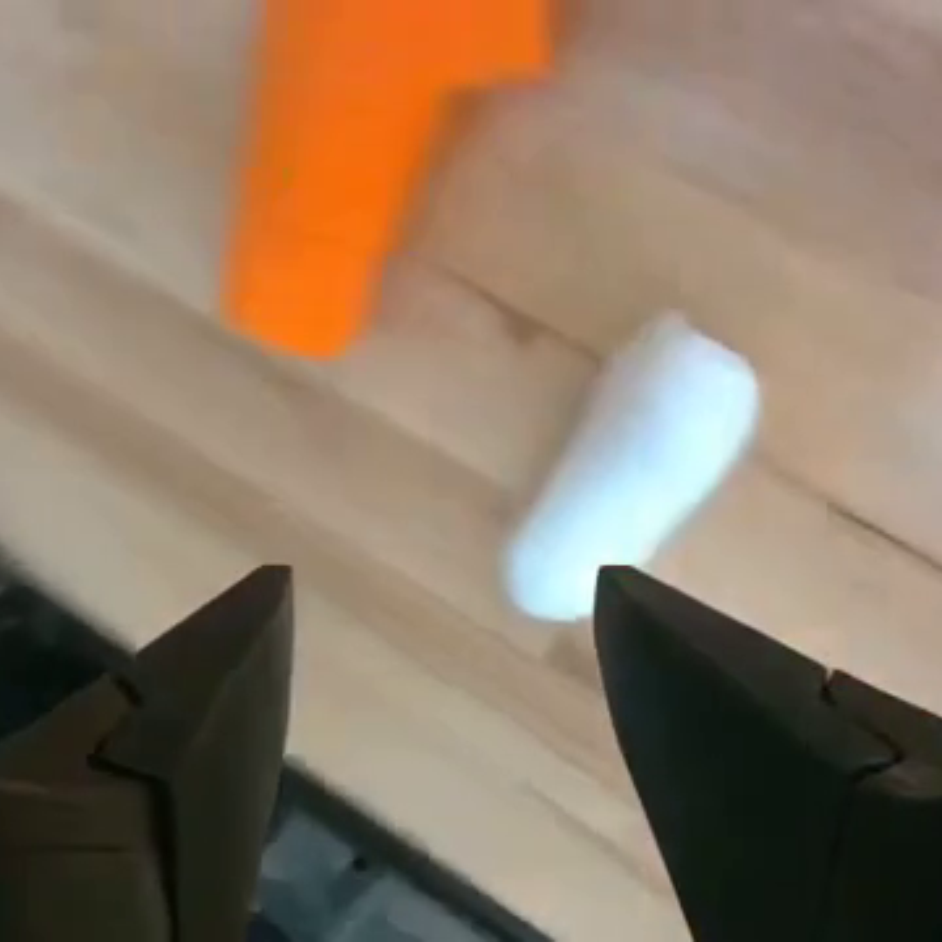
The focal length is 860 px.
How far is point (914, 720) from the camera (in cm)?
6.7
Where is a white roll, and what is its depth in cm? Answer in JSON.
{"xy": [663, 433], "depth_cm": 20.6}
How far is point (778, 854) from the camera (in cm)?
6.9
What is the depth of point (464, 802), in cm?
36.6
